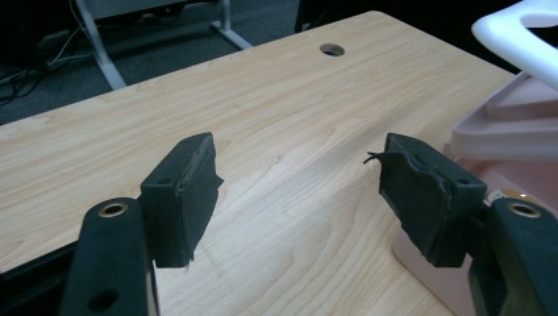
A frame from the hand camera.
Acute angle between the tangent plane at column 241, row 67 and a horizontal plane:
0 deg
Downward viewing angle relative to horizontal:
49 deg
